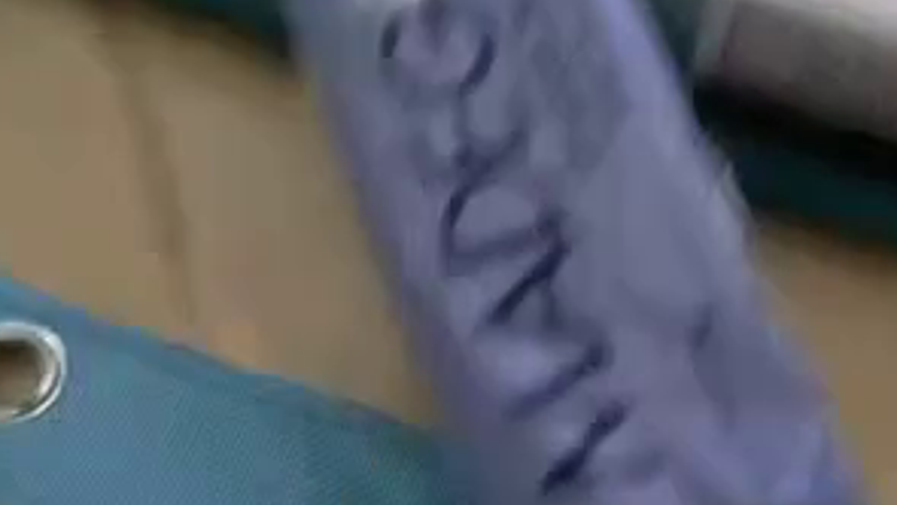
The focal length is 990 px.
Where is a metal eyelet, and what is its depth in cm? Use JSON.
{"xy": [1, 372], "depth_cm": 11.1}
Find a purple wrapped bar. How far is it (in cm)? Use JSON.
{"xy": [579, 360], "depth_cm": 9.0}
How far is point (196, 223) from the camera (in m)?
0.115
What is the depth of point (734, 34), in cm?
10.4
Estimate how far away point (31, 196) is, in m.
0.116
